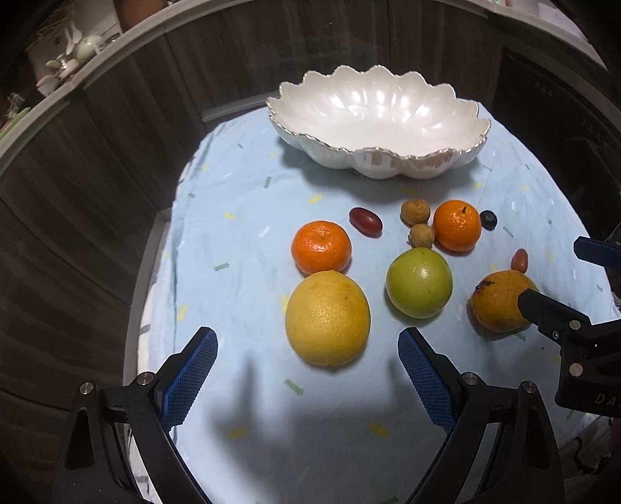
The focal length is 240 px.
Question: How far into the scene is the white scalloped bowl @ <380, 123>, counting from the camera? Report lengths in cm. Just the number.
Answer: 29.9

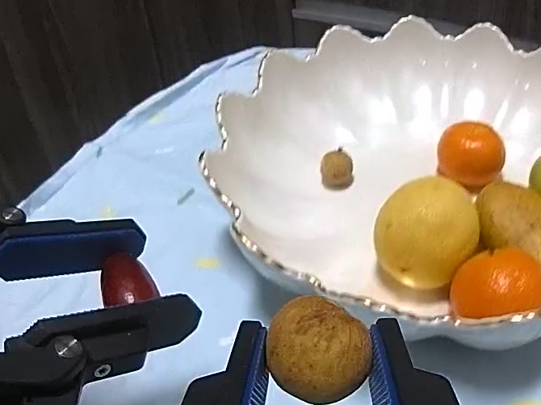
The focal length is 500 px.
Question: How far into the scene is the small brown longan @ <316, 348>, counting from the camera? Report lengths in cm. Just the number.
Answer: 10.6

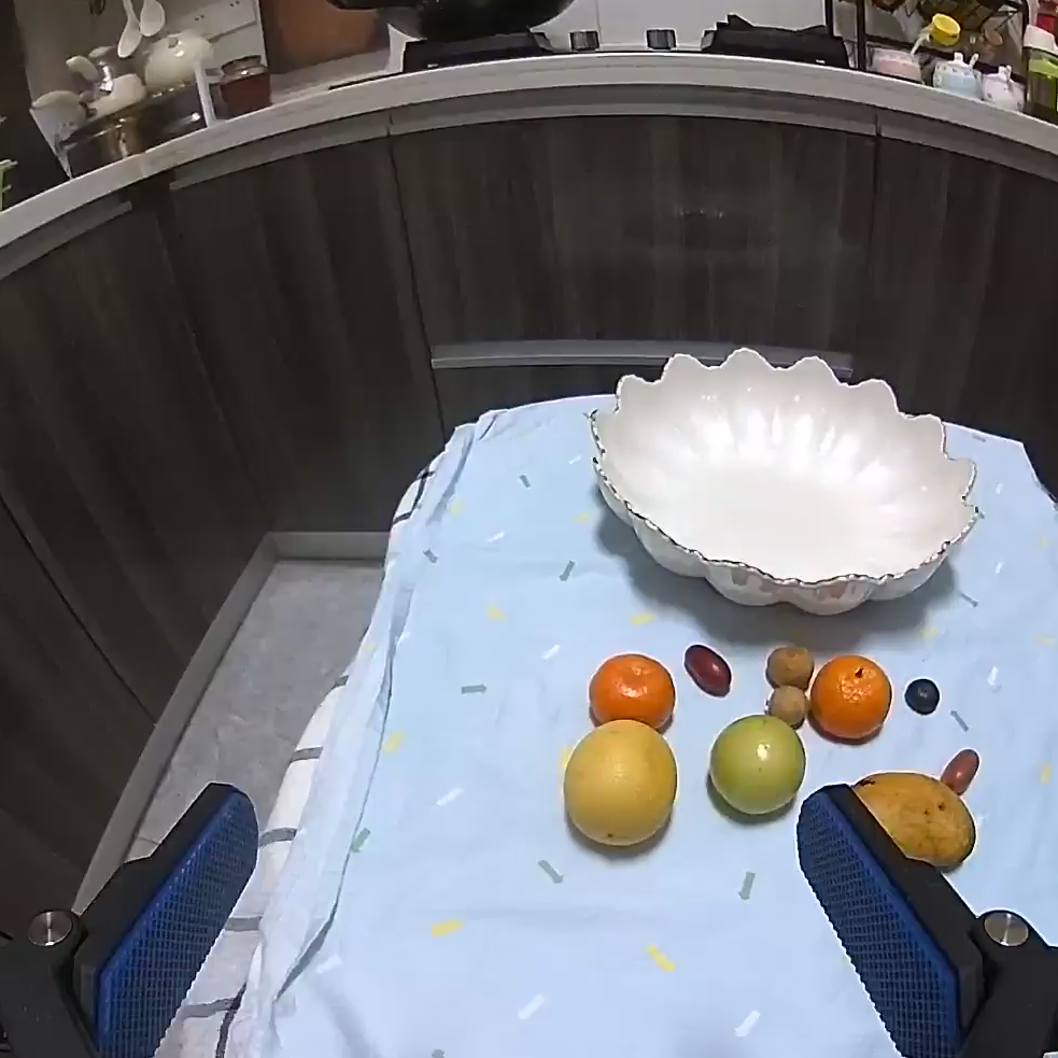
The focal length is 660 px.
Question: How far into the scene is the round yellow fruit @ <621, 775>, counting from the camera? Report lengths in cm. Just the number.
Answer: 28.4

